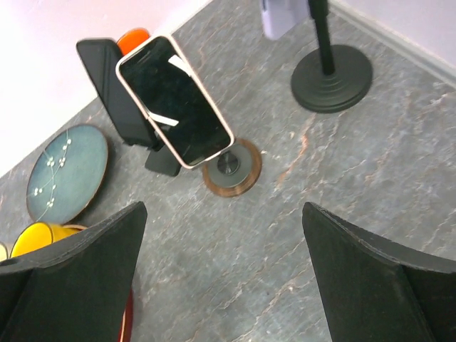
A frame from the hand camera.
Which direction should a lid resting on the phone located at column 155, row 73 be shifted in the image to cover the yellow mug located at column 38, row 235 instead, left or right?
left
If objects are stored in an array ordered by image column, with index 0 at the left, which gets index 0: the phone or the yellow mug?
the yellow mug
